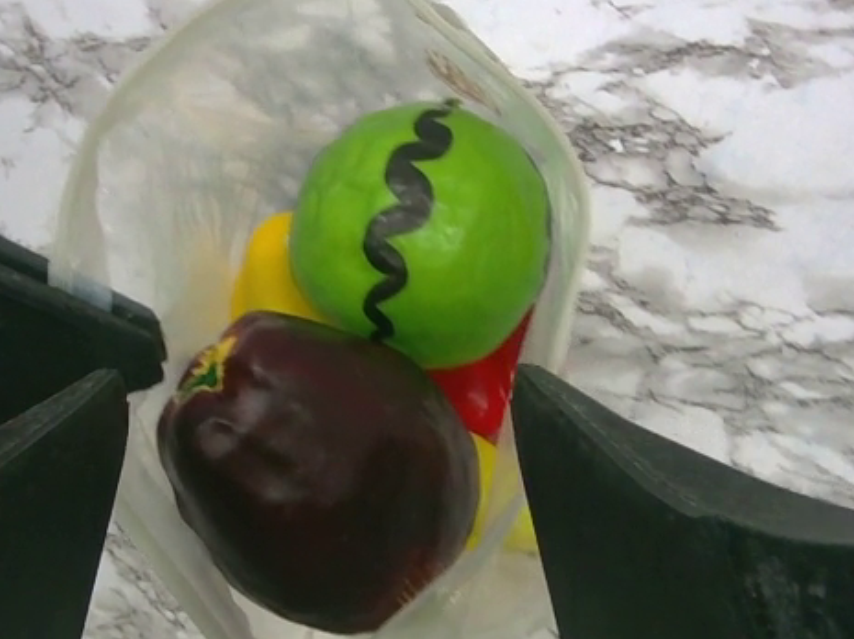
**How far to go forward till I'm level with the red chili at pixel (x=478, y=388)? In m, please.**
0.036 m forward.

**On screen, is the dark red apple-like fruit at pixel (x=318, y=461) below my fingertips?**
Yes.

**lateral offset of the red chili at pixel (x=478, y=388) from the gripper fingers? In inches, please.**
Roughly 1.8 in to the right.

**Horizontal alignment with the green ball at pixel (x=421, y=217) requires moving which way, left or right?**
For the green ball at pixel (x=421, y=217), it's right.

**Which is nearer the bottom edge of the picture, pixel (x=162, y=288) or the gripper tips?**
The gripper tips are nearer the bottom of the picture than pixel (x=162, y=288).

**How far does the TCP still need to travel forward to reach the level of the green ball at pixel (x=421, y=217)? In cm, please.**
Around 5.4 cm forward.

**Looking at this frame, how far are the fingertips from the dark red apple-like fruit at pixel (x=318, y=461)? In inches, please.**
Something like 0.7 in.

